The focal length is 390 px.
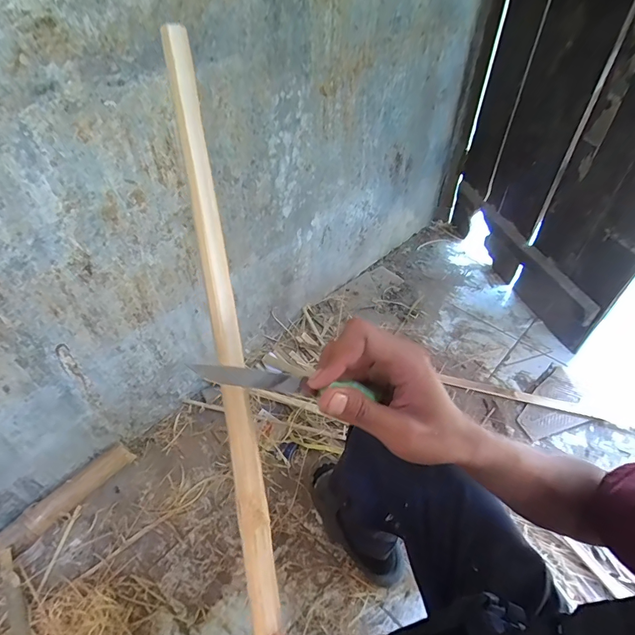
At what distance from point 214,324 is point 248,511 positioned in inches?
4.62

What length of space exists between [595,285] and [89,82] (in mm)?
1310

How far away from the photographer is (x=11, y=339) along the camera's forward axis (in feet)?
2.346

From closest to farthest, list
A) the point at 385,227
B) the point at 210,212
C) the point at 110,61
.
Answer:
the point at 210,212
the point at 110,61
the point at 385,227

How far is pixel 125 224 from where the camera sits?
772mm

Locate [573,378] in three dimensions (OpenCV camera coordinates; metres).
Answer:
(0.813, 0.194, 1.247)

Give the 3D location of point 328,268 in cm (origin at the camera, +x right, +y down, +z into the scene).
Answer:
(3.7, -17.1, 140.0)

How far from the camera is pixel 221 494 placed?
0.971 metres

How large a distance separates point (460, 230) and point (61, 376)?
1641 mm

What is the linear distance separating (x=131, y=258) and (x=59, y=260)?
0.132m

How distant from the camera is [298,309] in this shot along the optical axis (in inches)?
54.37

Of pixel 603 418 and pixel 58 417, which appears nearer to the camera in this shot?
pixel 58 417

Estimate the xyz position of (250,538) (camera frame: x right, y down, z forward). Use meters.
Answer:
(-0.040, 0.132, 0.231)

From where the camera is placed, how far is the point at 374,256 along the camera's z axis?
164.3 centimetres

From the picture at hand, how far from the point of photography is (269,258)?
3.730 ft

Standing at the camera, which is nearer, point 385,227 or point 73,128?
point 73,128

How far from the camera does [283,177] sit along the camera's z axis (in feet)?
3.383

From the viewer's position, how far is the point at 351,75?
1051 millimetres

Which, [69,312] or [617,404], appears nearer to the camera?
[69,312]

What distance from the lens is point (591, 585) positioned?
82.9 cm

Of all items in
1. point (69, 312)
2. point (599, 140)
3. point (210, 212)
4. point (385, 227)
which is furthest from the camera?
point (385, 227)

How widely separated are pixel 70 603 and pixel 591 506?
942mm

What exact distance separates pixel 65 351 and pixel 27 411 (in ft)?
0.483
